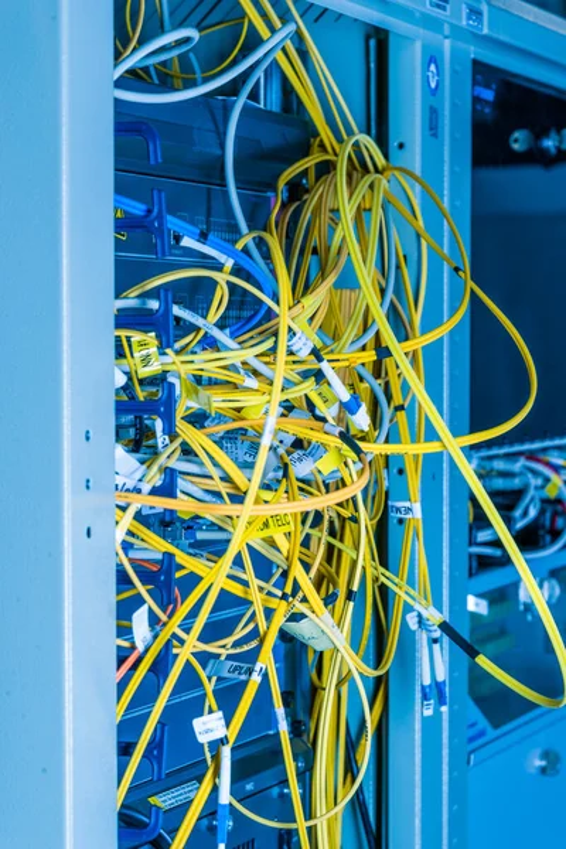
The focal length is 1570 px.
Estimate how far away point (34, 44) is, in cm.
68.0
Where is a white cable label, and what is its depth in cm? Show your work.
Position in the image: (235, 670)
Edges: (205, 670), (263, 671)
Size in the image = sqrt((263 - 205)^2 + (671 - 670)^2) = 58 px
Physical size ≈ 3.4 cm
Depth = focal length * physical size / size in the image = 1570 * 3.4 / 58 = 92.0 cm
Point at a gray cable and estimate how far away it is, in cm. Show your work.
Position in the image: (232, 143)
Edges: (275, 287), (278, 30)
Size in the image = sqrt((278 - 275)^2 + (287 - 30)^2) = 257 px
Physical size ≈ 15.0 cm
Depth = focal length * physical size / size in the image = 1570 * 15.0 / 257 = 91.6 cm
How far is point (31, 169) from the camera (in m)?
0.69
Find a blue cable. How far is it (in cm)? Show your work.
Position in the image: (215, 246)
Edges: (115, 194), (266, 304)
Size in the image = sqrt((266 - 115)^2 + (304 - 194)^2) = 187 px
Physical size ≈ 10.4 cm
Depth = focal length * physical size / size in the image = 1570 * 10.4 / 187 = 87.3 cm
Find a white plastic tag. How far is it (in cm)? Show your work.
Position in the image: (312, 633)
Edges: (283, 626), (343, 641)
Size in the image = sqrt((343 - 283)^2 + (641 - 626)^2) = 62 px
Physical size ≈ 3.6 cm
Depth = focal length * physical size / size in the image = 1570 * 3.6 / 62 = 91.2 cm
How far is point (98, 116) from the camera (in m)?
0.69
